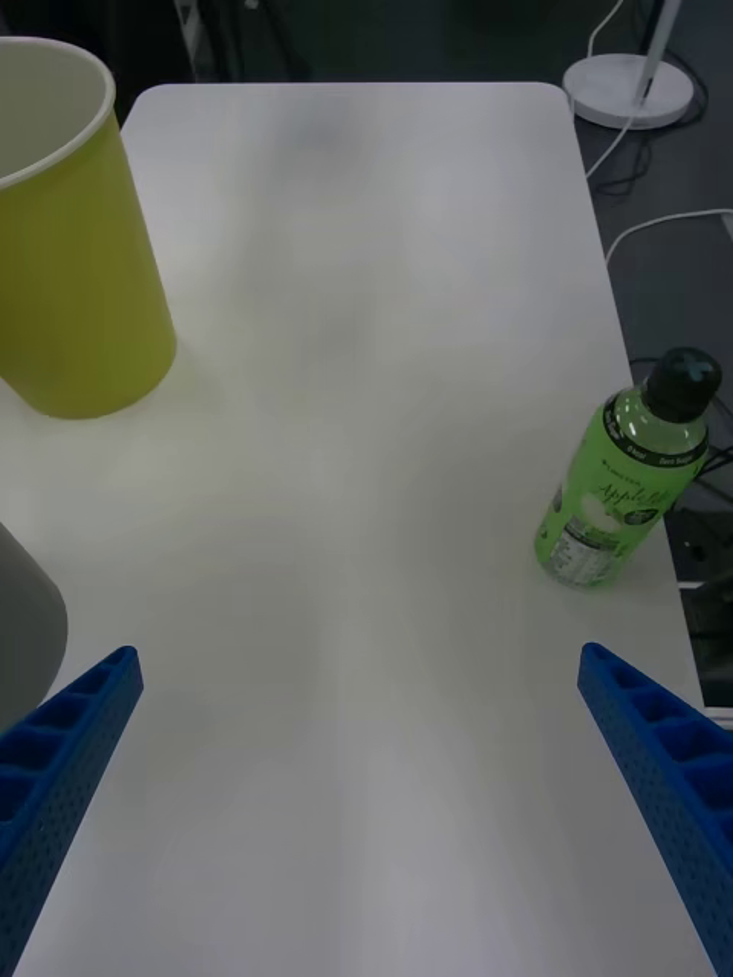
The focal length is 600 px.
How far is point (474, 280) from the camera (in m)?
0.625
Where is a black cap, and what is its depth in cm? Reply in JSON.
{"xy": [680, 385], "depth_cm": 28.4}
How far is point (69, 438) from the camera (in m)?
0.533
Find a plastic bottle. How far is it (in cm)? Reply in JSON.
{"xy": [632, 460], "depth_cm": 31.3}
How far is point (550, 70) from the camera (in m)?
2.315
